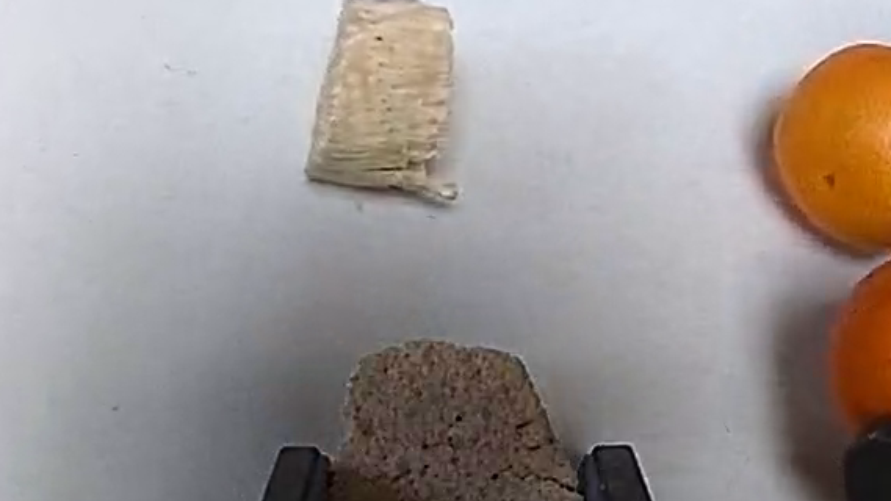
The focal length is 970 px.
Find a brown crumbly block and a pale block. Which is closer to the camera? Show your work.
Brown crumbly block: at (454, 478), depth ≈ 11.4 cm
Pale block: at (387, 118), depth ≈ 14.5 cm
Depths: 11.4 < 14.5
Answer: brown crumbly block
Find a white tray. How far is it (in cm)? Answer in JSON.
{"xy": [0, 204], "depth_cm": 15.1}
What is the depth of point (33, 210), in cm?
15.1
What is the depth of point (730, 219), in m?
0.160
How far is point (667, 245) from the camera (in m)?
0.157
